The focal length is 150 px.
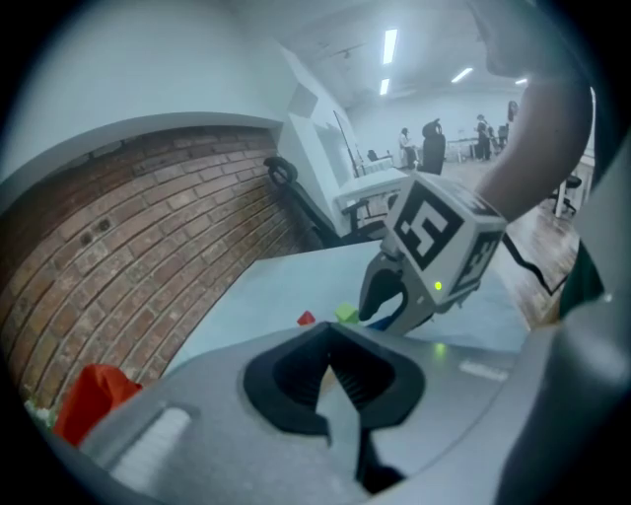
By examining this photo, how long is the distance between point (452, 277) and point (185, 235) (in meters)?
0.664

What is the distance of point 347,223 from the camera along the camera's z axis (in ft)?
4.571

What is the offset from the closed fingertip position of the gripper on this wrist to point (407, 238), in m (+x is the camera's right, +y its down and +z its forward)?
(0.064, -0.064, 0.004)

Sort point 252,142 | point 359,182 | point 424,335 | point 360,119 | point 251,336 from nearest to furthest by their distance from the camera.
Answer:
point 424,335 < point 251,336 < point 252,142 < point 359,182 < point 360,119

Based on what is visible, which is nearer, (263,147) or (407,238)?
(407,238)

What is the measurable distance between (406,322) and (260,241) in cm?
73.1

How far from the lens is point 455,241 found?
0.074 m

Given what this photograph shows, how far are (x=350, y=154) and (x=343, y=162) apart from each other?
404mm

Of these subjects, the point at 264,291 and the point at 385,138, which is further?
the point at 385,138

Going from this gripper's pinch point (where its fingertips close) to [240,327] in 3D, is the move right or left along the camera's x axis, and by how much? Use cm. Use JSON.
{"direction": "left", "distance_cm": 22.1}

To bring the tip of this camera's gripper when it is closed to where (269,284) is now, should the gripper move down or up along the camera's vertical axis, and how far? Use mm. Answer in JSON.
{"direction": "down", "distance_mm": 57}

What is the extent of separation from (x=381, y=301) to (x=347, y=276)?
0.503ft

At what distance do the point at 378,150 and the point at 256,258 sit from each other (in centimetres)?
485.3

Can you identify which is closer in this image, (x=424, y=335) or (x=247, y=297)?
(x=424, y=335)

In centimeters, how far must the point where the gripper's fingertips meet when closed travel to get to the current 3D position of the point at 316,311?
20.9

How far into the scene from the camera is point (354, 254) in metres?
0.419

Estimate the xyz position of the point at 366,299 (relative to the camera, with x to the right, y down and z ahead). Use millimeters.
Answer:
(64, 70, 202)

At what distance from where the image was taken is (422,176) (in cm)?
9.4

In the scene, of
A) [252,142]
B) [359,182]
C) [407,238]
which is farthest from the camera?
[359,182]

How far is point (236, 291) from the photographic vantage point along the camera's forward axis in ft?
1.657

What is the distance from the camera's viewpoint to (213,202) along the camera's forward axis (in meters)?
0.527

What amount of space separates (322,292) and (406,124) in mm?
5260

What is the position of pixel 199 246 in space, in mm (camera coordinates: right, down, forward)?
(-451, -16, 463)

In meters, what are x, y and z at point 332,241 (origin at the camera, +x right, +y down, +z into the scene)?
(0.062, -0.050, 0.792)

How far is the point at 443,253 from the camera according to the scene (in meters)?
0.083

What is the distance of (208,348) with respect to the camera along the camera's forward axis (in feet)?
0.985

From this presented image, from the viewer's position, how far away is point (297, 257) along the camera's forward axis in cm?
54.8
